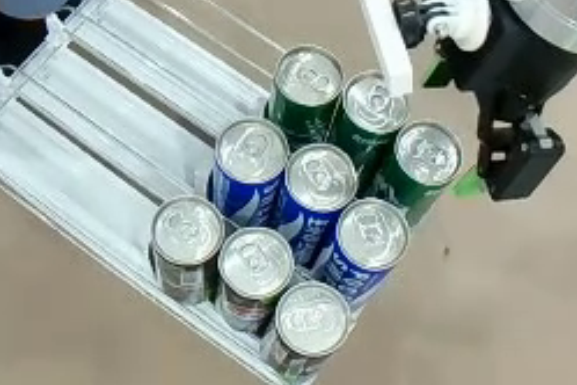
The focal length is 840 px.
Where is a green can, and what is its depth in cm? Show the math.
Pixel: (307, 80)
Endpoints: (273, 90), (337, 105)
Size in pixels = √((337 - 273)² + (105 - 90)²) = 66 px
Physical size ≈ 4.7 cm
Depth = focal length × physical size / size in pixels = 840 × 4.7 / 66 = 59.8 cm
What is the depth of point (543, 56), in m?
0.446
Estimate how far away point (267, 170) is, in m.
0.581
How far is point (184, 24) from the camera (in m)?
0.781
